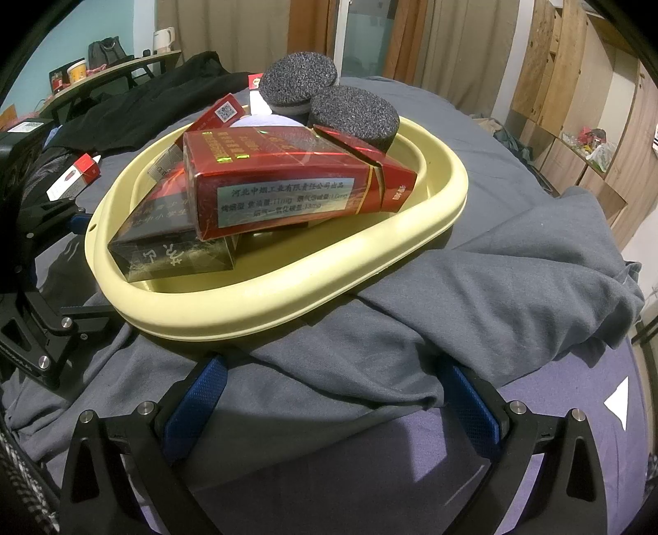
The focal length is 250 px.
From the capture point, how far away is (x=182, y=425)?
0.212ft

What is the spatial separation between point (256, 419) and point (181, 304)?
0.051 m

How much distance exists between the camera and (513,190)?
202 millimetres

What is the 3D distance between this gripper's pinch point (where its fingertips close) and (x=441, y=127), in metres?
0.337

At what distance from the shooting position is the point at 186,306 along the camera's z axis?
76mm

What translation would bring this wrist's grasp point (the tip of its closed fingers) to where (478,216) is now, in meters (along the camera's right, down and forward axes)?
(0.113, -0.089, 0.041)

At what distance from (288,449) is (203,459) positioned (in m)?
0.032

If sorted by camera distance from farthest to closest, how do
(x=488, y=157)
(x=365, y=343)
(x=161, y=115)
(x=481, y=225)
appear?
1. (x=161, y=115)
2. (x=488, y=157)
3. (x=481, y=225)
4. (x=365, y=343)

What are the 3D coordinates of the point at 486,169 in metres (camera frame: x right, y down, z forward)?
(0.169, -0.124, 0.221)

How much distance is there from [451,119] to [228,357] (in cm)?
44.4

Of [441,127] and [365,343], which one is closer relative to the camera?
[365,343]

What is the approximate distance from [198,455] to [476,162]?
32.7 centimetres

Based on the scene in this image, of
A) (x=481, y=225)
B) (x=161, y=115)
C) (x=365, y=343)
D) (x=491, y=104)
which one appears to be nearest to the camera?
(x=365, y=343)

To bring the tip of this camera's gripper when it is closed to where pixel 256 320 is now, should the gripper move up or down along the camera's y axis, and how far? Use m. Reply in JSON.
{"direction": "up", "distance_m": 0.025}

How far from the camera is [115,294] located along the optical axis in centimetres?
7.7

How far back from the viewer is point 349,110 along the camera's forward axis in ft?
0.497

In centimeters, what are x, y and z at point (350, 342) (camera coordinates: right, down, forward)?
(0.8, 2.2, 10.0)

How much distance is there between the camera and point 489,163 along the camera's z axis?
234 mm

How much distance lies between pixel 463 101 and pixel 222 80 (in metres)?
1.788

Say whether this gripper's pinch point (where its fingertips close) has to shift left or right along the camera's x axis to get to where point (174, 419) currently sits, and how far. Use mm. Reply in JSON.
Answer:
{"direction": "left", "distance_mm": 48}

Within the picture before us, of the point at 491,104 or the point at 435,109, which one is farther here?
the point at 491,104

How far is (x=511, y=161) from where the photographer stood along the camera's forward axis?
25.1 cm

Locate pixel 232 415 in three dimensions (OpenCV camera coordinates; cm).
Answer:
(-3.8, 5.1, 8.7)

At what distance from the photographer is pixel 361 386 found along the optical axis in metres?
0.088

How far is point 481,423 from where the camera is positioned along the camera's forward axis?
0.063 meters

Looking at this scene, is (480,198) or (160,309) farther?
(480,198)
